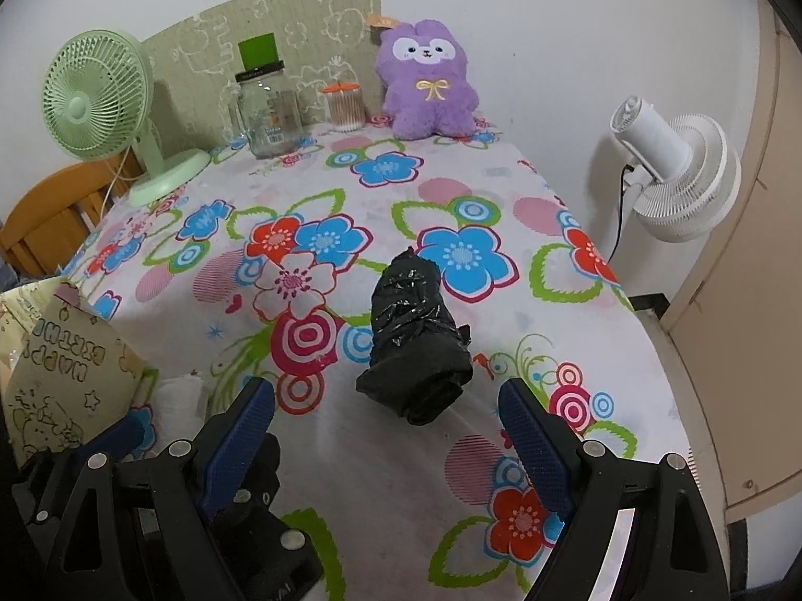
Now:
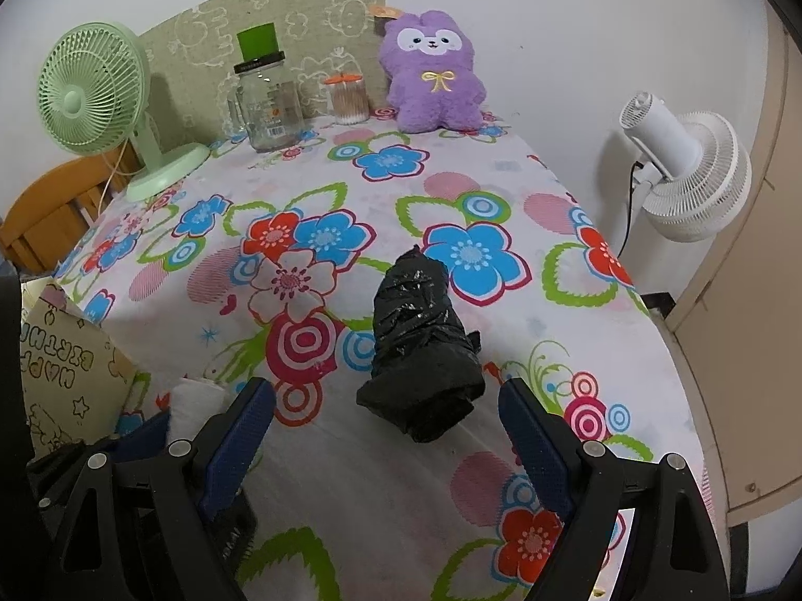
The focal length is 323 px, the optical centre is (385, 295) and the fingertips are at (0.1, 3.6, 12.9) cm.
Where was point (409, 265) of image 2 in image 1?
[404, 265]
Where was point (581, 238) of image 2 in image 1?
[567, 239]
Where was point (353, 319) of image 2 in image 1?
[352, 315]
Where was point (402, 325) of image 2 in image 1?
[398, 319]
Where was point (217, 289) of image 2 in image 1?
[222, 289]
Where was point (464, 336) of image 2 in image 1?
[454, 328]
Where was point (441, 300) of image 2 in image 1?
[434, 296]
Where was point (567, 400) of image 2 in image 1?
[552, 388]
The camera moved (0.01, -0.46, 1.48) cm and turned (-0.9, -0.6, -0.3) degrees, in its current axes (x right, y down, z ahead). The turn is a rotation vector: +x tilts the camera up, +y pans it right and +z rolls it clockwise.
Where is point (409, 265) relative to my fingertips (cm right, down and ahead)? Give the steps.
In image 1: (404, 265)
Lens distortion: small
With the camera's turn undone = (404, 265) rotated by (0.9, 0.6, 0.3) degrees = (408, 260)
Shift in y = 260 - 265 = -5 px, too small to triangulate
Depth ~ 17.9 cm
Right of the camera = (x - centre x) * depth / focal length = (409 - 385) * 17.9 / 323 = 1.3 cm
Down from the camera = (y - centre y) * depth / focal length = (265 - 295) * 17.9 / 323 = -1.7 cm
From the fingertips = (right, down, depth) - fingertips = (1.3, -1.7, 17.9) - (0.1, 3.6, 12.9) = (1.2, -5.3, 5.0) cm
Between the fingers? no
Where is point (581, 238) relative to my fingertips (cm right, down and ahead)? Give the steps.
In image 1: (567, 239)
Lens distortion: too large to triangulate
Depth ~ 22.1 cm
Right of the camera ~ 15.7 cm
Down from the camera ~ -4.6 cm
From the fingertips = (right, down, depth) - fingertips = (15.7, -4.6, 22.1) - (0.1, 3.6, 12.9) = (15.6, -8.2, 9.2) cm
Between the fingers? no
